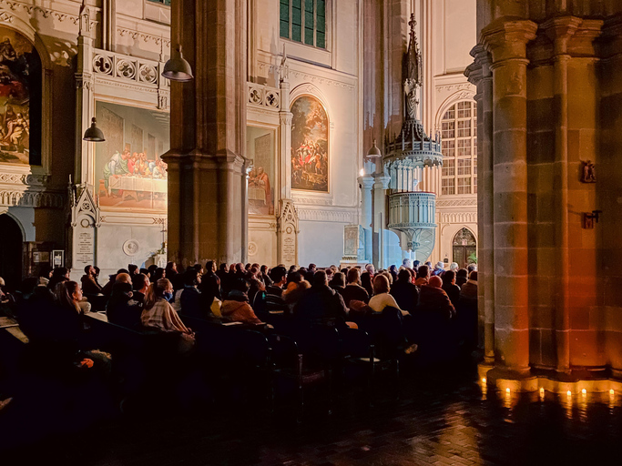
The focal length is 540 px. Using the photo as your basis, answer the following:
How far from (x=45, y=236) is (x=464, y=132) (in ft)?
59.6

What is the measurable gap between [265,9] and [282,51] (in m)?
1.66

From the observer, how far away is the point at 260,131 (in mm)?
19930

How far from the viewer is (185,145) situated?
38.7ft

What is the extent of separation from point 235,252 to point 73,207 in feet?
19.2

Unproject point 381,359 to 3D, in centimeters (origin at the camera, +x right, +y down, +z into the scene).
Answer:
(80, 144, 612)

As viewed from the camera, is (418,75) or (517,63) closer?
(517,63)

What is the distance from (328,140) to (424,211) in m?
6.24

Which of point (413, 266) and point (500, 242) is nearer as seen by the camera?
point (500, 242)

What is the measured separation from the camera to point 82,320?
21.3 feet

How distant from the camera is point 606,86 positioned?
6232 mm

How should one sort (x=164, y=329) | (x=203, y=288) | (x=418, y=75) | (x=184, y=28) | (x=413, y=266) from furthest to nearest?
(x=418, y=75)
(x=413, y=266)
(x=184, y=28)
(x=203, y=288)
(x=164, y=329)

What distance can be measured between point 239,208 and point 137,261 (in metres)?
5.82

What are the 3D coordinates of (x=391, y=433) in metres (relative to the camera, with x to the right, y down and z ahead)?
(0.70, 1.74, 4.69)

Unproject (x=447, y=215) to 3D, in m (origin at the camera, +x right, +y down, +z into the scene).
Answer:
(6.27, -0.82, 24.74)

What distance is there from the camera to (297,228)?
67.4ft

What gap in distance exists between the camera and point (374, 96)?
2336 cm

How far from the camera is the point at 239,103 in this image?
12.8 meters

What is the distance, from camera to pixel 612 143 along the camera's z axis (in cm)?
614

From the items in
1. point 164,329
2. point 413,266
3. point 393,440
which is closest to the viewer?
point 393,440

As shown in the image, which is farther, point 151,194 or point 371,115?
point 371,115

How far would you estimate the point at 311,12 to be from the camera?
74.5ft

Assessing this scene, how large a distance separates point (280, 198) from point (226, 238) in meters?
8.78
